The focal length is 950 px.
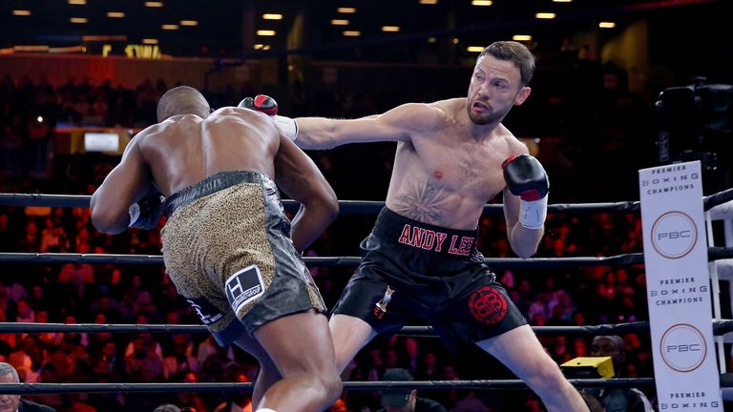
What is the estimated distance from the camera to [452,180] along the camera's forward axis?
3338mm

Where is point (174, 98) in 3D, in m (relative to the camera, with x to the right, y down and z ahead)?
(-0.57, -0.32, 2.85)

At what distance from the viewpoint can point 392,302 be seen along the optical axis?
127 inches

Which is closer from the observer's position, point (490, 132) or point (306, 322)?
point (306, 322)

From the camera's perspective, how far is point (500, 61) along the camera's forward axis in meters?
3.36

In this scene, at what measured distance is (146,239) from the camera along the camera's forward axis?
32.5ft

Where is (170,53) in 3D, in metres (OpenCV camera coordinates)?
(-3.67, -2.85, 17.84)

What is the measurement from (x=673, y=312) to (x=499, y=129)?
938 millimetres

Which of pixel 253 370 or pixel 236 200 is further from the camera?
pixel 253 370

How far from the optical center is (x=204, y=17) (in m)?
18.0

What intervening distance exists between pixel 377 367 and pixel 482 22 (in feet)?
38.6

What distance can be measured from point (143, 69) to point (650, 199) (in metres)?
13.1

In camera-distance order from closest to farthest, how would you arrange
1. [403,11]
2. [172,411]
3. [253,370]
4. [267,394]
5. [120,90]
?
1. [267,394]
2. [172,411]
3. [253,370]
4. [120,90]
5. [403,11]

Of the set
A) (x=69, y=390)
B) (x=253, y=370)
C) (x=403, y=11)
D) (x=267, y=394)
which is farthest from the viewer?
(x=403, y=11)

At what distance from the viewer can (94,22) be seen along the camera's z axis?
59.2ft

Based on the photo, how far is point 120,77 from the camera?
15.6 metres

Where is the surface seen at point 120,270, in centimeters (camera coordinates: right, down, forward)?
(-235, 62, 913)

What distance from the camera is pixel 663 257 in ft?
11.8

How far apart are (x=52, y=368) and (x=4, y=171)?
6.06 meters

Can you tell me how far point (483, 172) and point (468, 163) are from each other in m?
0.06

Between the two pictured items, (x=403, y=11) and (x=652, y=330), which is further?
(x=403, y=11)

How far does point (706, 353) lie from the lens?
11.2 ft

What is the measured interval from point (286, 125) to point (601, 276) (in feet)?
24.0
